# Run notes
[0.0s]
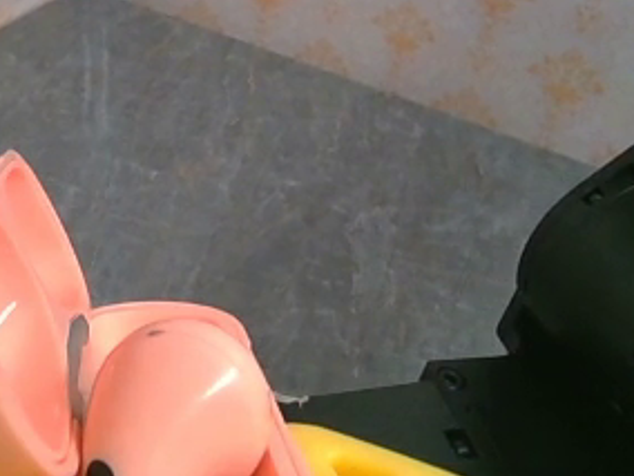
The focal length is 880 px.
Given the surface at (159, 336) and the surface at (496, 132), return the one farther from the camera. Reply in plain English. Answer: Checking the surface at (159, 336) against the surface at (496, 132), the farther from the camera turns out to be the surface at (496, 132).
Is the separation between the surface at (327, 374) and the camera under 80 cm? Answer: yes
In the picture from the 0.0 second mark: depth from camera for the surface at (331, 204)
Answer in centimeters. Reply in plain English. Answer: Looking through the camera, the surface at (331, 204) is about 64.1 cm away.
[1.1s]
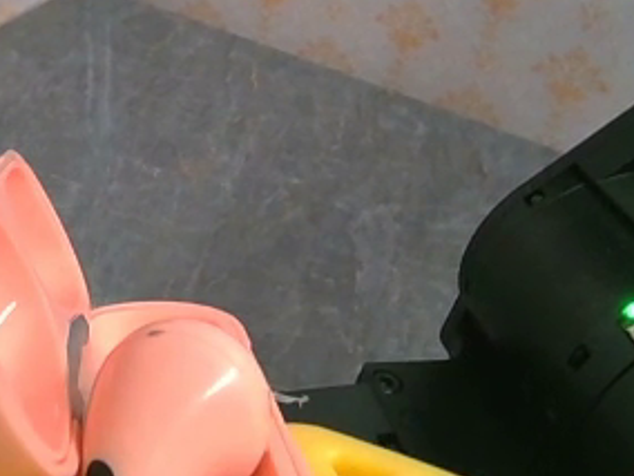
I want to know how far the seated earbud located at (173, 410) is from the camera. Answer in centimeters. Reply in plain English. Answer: The camera sees the seated earbud located at (173, 410) at a depth of 6.5 cm.
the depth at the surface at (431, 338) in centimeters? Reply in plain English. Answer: The surface at (431, 338) is at a depth of 55.3 cm.
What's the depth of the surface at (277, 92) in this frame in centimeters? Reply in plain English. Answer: The estimated depth of the surface at (277, 92) from the camera is 74.1 cm.
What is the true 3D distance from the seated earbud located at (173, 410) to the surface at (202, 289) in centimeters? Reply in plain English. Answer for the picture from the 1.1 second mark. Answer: distance from the seated earbud located at (173, 410) to the surface at (202, 289) is roughly 49.2 cm
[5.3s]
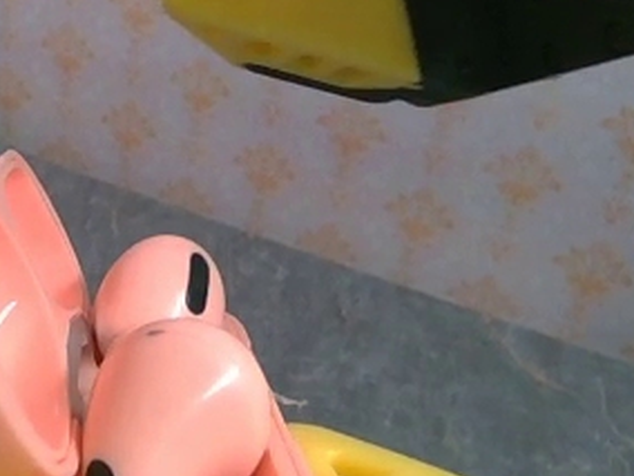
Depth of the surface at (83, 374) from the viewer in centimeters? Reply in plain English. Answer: The depth at the surface at (83, 374) is 7.4 cm.
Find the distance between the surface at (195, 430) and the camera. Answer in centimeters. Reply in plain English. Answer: The picture puts the surface at (195, 430) at a depth of 6.5 cm.
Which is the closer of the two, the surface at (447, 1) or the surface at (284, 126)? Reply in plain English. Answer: In the depth comparison of the surface at (447, 1) and the surface at (284, 126), the closer one is the surface at (447, 1).
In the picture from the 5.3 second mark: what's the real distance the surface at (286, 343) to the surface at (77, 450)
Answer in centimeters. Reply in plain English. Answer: The straight-line distance between the surface at (286, 343) and the surface at (77, 450) is 59.3 cm.
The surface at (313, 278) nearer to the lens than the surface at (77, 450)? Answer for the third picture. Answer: no
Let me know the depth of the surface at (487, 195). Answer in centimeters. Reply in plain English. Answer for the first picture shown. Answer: Relative to the camera, the surface at (487, 195) sits at a depth of 67.6 cm.
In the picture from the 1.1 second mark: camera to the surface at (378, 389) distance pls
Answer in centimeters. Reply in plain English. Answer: The depth of the surface at (378, 389) is 21.4 cm.
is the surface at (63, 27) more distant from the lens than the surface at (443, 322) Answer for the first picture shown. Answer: yes
